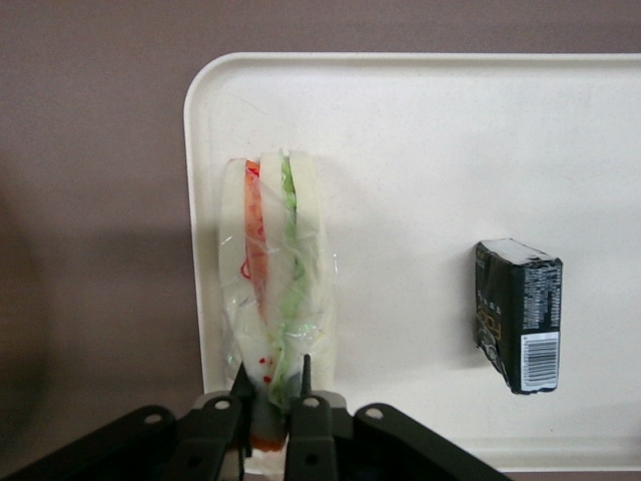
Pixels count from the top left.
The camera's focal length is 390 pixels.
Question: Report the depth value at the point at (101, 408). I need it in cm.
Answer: Roughly 26.8 centimetres.

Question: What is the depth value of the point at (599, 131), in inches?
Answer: Depth: 9.1 inches.

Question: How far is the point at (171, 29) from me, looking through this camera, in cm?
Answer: The depth is 21.8 centimetres.

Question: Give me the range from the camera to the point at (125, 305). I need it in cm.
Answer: Roughly 25.2 centimetres from the viewpoint.

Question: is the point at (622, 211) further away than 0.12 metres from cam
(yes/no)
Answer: yes

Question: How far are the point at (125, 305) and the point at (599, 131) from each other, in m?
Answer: It comes to 0.314 metres.

